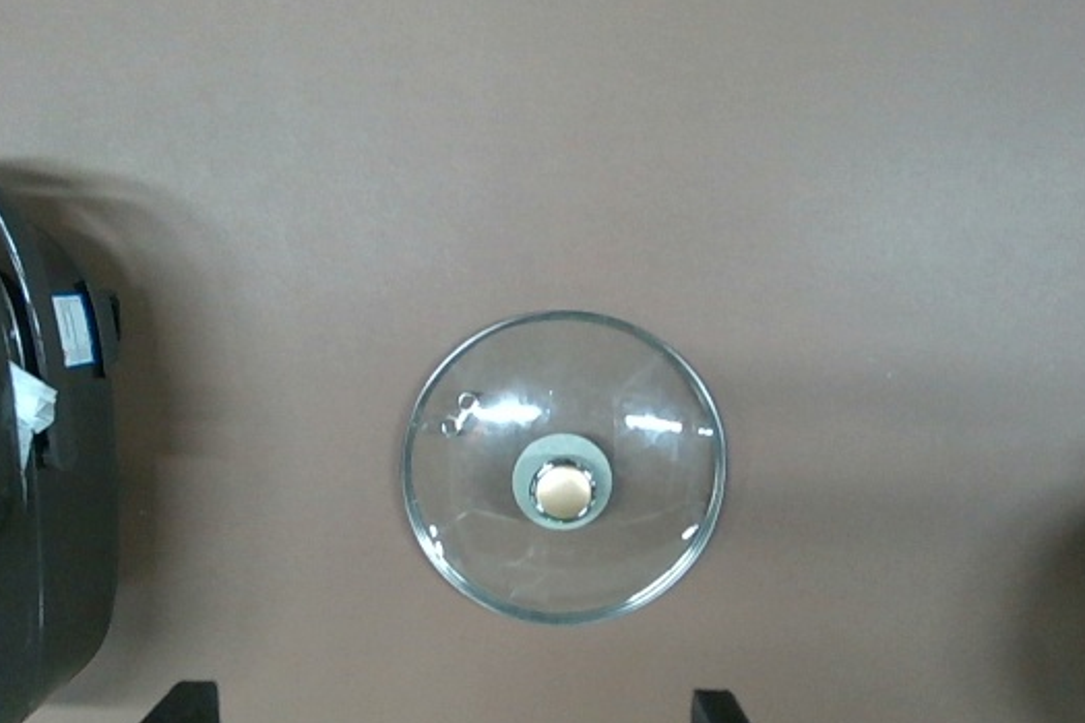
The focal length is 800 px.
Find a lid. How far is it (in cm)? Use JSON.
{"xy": [567, 441], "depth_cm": 57.1}
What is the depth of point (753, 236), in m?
0.57
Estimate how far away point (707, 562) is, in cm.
61.7
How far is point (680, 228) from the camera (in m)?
0.57
